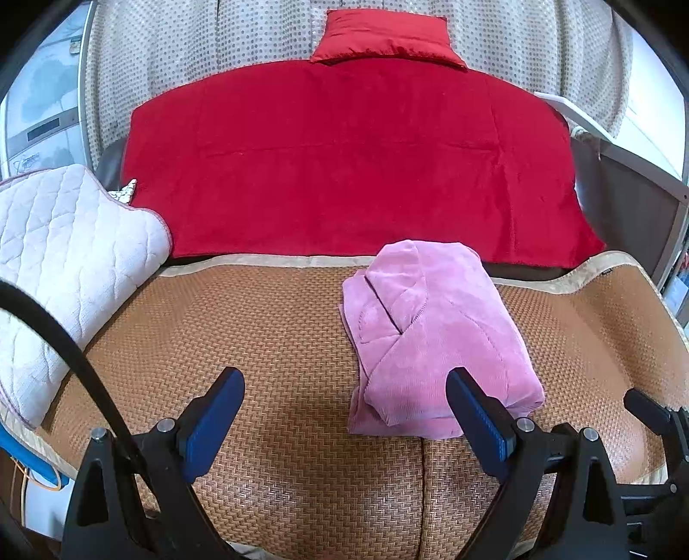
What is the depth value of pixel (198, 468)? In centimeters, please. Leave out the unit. 6.7
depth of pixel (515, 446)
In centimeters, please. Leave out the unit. 6.6
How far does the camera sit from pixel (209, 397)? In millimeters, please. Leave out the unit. 93
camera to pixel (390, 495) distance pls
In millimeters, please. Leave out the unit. 181
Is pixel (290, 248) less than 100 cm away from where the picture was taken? yes
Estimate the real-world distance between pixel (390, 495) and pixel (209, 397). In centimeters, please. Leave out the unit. 18.6
